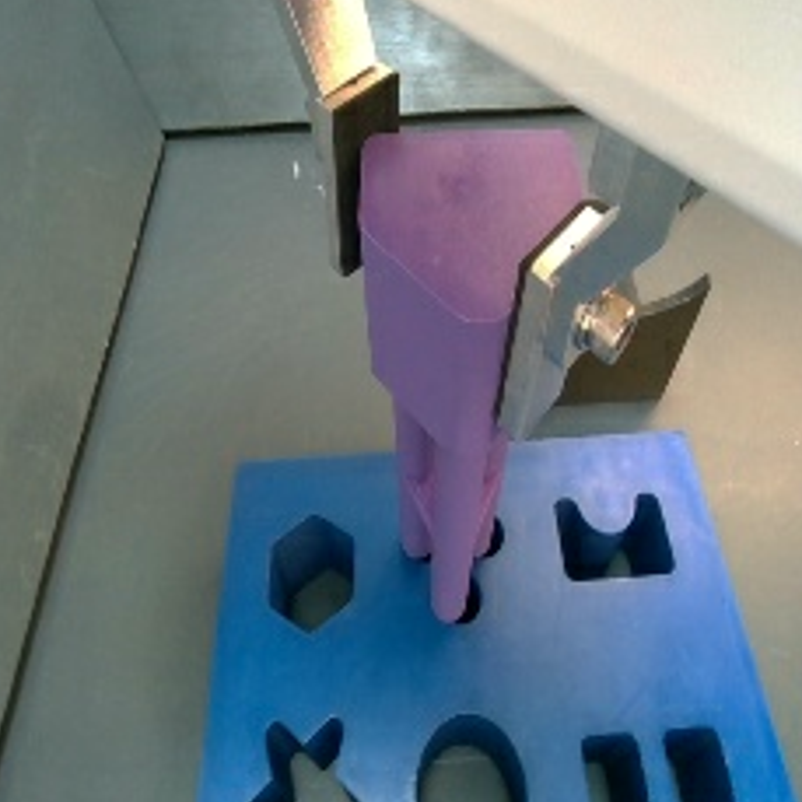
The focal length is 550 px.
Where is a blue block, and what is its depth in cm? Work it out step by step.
Pixel: (649, 677)
Edge pixels: (218, 653), (747, 653)
Span in pixels = 747 - 218 = 529 px
Physical span: about 22.5 cm
Depth = focal length * physical span / span in pixels = 550 * 22.5 / 529 = 23.4 cm
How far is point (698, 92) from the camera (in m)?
0.061
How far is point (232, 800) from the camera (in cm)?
21.3
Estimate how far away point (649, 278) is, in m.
0.389
